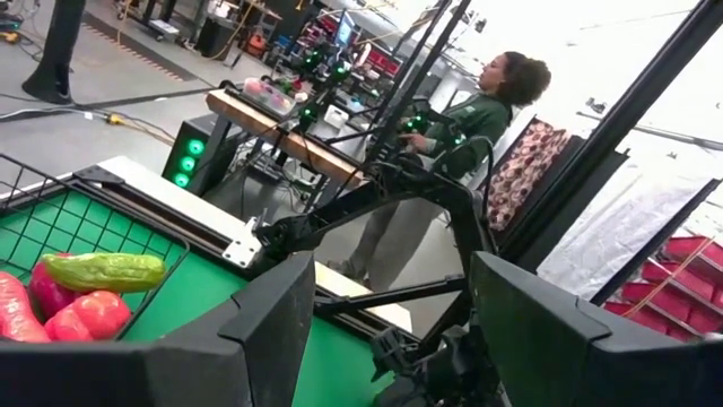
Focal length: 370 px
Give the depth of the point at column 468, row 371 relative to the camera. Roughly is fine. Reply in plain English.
Along the camera's viewing axis, the point at column 468, row 371 is 18 in out.

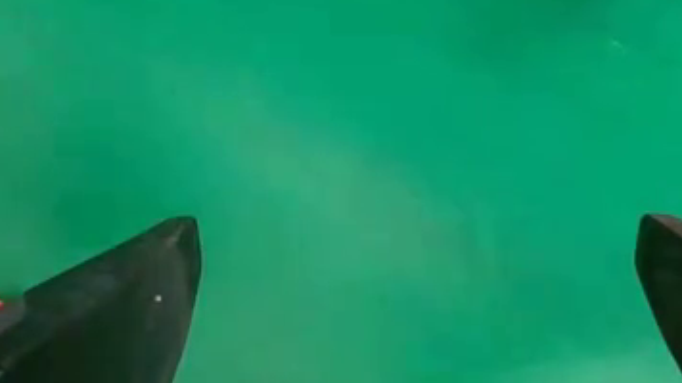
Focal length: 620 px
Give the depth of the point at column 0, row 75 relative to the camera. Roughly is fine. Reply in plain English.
Along the camera's viewing axis, the point at column 0, row 75 is 17 in out.

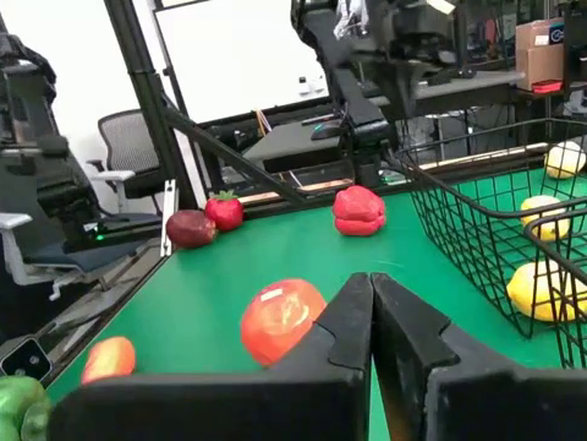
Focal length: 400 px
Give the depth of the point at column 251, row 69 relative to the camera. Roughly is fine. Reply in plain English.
Along the camera's viewing axis, the point at column 251, row 69 is 129 in out.

